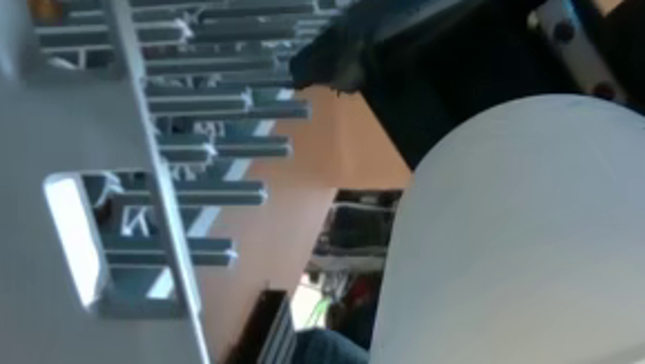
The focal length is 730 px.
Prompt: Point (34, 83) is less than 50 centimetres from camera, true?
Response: yes

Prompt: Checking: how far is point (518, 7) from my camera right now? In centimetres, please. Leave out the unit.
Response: 20.4

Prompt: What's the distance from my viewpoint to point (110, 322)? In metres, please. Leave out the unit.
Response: 0.283

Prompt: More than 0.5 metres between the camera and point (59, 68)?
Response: no

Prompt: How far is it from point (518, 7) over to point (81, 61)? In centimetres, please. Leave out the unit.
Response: 13.9

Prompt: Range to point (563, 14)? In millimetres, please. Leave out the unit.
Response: 202

